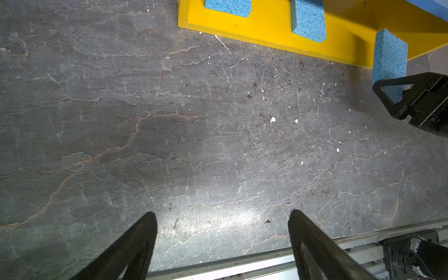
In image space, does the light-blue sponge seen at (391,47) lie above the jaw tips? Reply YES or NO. YES
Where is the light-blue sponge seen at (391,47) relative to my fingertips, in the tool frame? 30.6 cm right / 9.2 cm up / 25.8 cm forward
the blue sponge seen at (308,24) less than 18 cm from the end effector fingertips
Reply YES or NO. NO
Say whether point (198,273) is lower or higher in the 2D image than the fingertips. lower
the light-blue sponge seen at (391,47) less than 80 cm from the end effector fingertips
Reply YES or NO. YES
